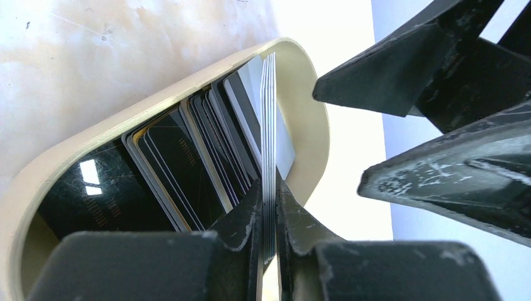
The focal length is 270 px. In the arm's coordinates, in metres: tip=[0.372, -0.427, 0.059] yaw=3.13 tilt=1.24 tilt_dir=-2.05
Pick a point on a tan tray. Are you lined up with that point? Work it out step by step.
Tan tray: at (34, 178)
Spot straight below the gripper: (269, 185)
Gap right in the image ≈ -0.100 m
Gap up in the image ≈ 0.001 m
Image right, in the arm's axes = (cos(yaw), sin(yaw)) = (cos(3.13), sin(3.13)) = (-1.000, 0.012)
Image up, in the arm's axes = (-sin(yaw), cos(yaw)) = (-0.012, -1.000)
Move = gap right × image right + gap up × image up = -0.100 × (-1.000, 0.012) + 0.001 × (-0.012, -1.000) = (0.100, -0.002) m
New position = tip + move = (0.372, -0.427) + (0.100, -0.002) = (0.472, -0.429) m
Length of the move = √(0.100² + (-0.002)²) = 0.100 m
Lined up (within 0.02 m)? 0.100 ≥ 0.02, so no
